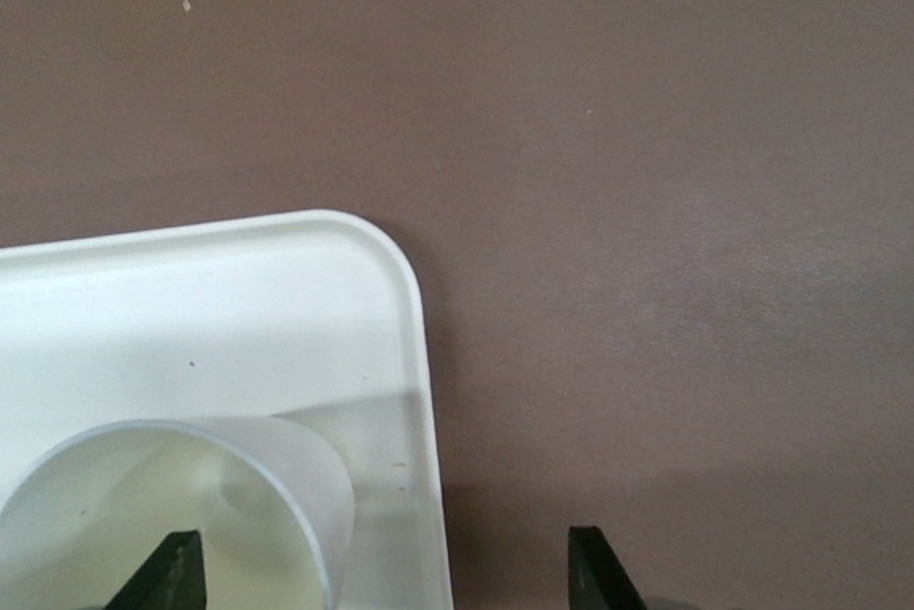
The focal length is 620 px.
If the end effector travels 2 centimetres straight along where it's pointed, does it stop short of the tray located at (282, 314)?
Yes.

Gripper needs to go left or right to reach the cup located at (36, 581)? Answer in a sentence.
Compared with the jaws, the cup located at (36, 581) is off to the left.

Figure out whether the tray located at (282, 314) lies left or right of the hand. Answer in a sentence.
In this image, the tray located at (282, 314) sits on the gripper's left.

